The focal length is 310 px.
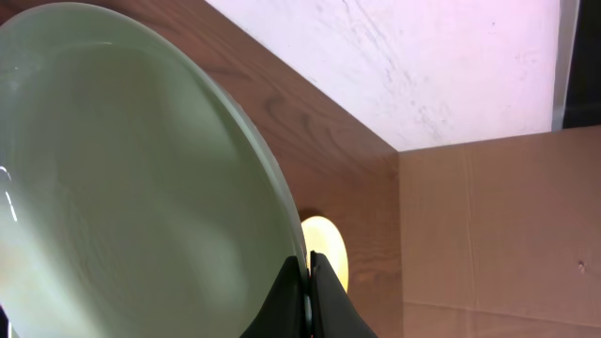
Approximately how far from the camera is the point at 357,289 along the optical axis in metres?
0.613

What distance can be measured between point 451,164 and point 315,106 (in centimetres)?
48.9

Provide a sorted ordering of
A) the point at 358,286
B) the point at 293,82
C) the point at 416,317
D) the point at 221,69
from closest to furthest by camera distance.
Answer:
1. the point at 221,69
2. the point at 293,82
3. the point at 358,286
4. the point at 416,317

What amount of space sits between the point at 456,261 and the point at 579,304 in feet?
0.796

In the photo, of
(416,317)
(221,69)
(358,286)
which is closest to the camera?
(221,69)

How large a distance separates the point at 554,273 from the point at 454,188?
0.279 m

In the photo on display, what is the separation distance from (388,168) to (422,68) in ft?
1.215

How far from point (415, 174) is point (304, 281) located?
2.875 feet

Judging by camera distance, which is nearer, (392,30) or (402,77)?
(392,30)

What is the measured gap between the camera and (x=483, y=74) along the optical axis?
520mm

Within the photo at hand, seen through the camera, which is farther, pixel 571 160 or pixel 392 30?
pixel 571 160

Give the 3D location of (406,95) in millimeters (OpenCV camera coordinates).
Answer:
(211, -141, 593)

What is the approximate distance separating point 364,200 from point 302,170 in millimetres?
239

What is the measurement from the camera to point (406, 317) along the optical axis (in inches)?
32.44

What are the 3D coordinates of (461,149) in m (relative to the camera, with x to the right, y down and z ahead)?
(0.451, -0.050, 0.834)

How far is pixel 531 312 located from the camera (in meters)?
0.692

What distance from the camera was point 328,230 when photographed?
532 mm

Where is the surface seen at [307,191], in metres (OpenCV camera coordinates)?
(0.016, 0.039, 0.513)

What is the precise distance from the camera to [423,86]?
0.561 metres

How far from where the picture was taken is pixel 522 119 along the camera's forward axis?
26.76 inches

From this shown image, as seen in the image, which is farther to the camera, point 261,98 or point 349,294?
point 349,294

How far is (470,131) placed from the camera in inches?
29.60

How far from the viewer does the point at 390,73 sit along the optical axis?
20.56 inches
